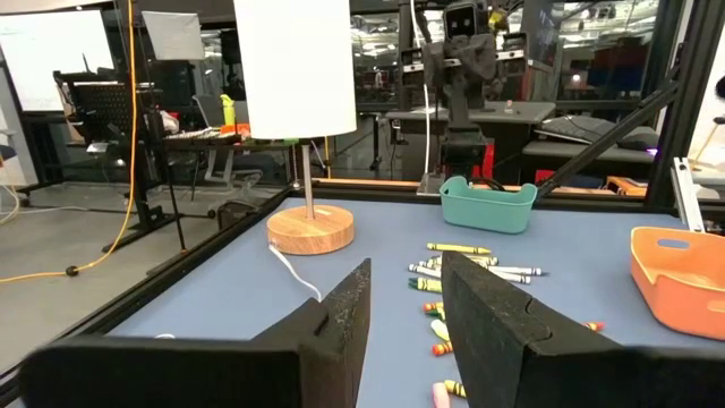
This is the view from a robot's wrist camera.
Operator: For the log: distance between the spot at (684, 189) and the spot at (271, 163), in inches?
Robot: roughly 116.3 inches
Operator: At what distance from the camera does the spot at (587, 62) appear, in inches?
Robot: It's about 121.2 inches away.
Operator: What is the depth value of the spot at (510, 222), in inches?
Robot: The camera is 23.2 inches from the spot at (510, 222).
